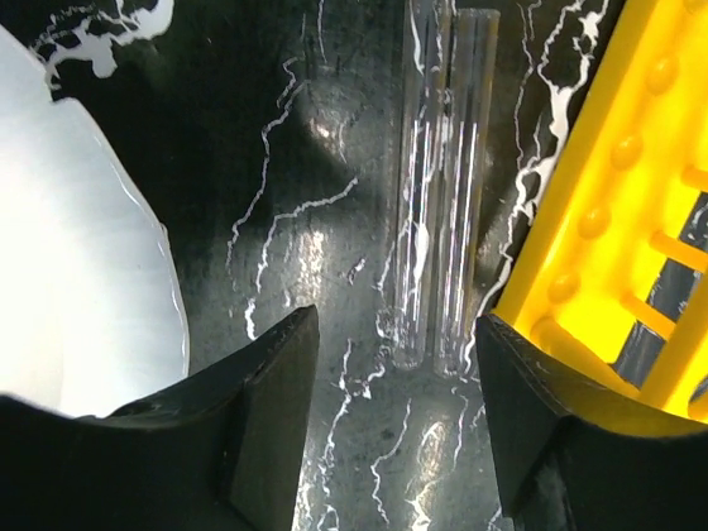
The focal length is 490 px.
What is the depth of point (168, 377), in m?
0.137
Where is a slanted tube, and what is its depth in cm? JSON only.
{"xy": [476, 25], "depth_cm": 17.4}
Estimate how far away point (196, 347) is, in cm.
18.3
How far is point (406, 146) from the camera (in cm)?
18.2
